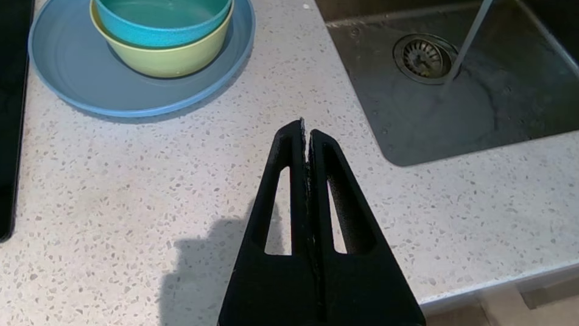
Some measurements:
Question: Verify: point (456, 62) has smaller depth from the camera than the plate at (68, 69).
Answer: no

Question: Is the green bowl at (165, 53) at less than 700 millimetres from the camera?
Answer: yes

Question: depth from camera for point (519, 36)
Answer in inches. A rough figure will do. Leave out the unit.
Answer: 30

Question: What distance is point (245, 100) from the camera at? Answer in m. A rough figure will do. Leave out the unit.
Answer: 0.34

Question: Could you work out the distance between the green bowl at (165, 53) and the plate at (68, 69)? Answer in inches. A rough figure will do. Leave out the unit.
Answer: 4

